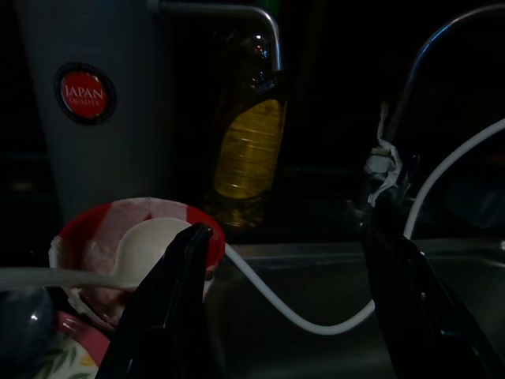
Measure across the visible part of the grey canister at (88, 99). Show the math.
Actual size ≈ 11.9 cm
Edges: (38, 111), (170, 82)
Size in pixels = √((170 − 38)² + (111 − 82)²) = 135 px
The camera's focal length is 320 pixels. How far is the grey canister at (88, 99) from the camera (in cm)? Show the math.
Distance from the camera = focal length × actual size / size in pixels = 320 × 11.9 / 135 = 28.2 cm
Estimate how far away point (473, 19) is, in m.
0.371
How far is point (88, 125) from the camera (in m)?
0.278
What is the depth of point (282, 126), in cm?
40.4
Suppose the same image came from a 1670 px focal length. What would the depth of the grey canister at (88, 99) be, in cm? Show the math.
Distance from the camera = focal length × actual size / size in pixels = 1670 × 11.9 / 135 = 147.2 cm
